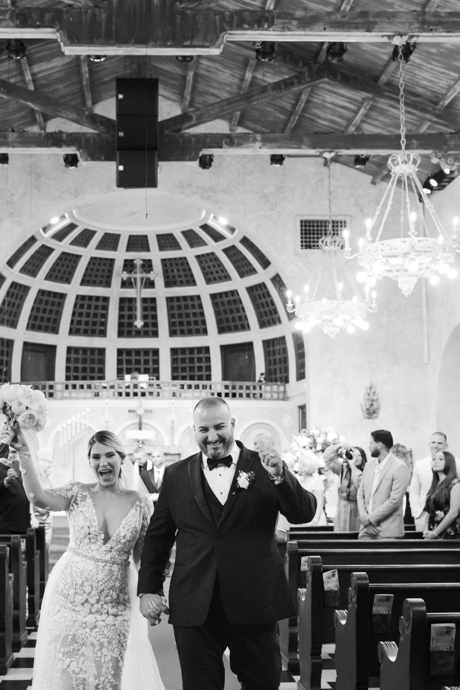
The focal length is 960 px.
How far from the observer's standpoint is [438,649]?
420 centimetres

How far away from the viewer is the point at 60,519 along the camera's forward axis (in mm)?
18050

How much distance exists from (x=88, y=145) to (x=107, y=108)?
6013 mm

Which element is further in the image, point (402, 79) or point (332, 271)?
point (332, 271)

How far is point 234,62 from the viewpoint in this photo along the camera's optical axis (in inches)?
718

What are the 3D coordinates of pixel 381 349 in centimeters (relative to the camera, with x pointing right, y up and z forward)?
(337, -11, 2166)

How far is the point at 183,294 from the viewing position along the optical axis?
25937mm

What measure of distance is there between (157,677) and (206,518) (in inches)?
68.0

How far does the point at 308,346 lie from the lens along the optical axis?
71.1ft

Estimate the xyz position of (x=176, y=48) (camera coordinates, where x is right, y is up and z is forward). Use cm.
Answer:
(-62, 345, 1133)

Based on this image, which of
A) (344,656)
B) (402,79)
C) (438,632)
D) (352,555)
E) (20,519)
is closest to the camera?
(438,632)

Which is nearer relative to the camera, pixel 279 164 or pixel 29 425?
pixel 29 425

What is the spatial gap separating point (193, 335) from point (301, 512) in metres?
22.4

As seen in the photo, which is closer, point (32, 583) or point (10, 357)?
point (32, 583)

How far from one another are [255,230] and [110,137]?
20.8 ft

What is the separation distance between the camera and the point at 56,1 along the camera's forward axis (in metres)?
15.1

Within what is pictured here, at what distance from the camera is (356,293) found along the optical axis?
1686 cm

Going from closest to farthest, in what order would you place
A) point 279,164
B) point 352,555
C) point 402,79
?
point 352,555, point 402,79, point 279,164

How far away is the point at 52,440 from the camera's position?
23088 mm

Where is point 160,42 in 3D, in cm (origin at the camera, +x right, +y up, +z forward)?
(-80, 350, 1124)

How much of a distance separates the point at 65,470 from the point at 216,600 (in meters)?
19.8

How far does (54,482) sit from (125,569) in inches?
717

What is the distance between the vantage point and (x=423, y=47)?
15.3 metres
